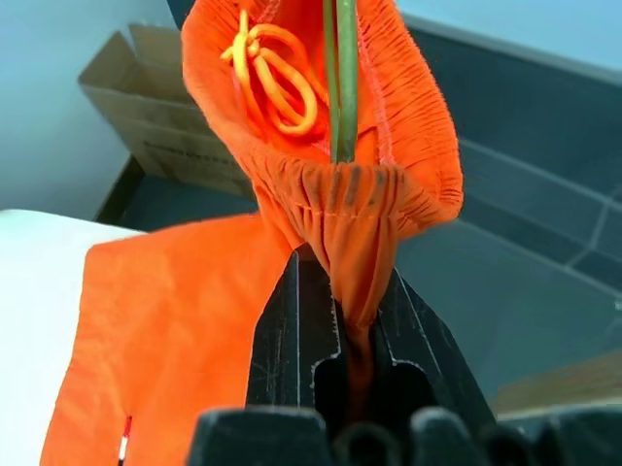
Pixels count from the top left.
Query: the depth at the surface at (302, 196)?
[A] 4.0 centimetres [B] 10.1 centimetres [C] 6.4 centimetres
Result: [C]
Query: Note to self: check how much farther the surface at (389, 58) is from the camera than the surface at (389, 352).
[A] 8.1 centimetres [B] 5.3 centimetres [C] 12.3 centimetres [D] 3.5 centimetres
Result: [B]
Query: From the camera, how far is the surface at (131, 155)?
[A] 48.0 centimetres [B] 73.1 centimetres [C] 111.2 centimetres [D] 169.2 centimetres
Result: [C]
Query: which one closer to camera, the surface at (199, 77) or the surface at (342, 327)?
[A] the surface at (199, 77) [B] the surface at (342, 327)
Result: [B]
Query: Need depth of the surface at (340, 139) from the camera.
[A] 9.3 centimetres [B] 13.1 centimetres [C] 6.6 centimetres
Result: [A]
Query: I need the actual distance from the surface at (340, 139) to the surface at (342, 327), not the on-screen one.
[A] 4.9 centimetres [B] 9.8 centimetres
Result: [A]
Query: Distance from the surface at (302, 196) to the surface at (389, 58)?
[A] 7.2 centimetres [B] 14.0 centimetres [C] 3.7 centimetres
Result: [A]
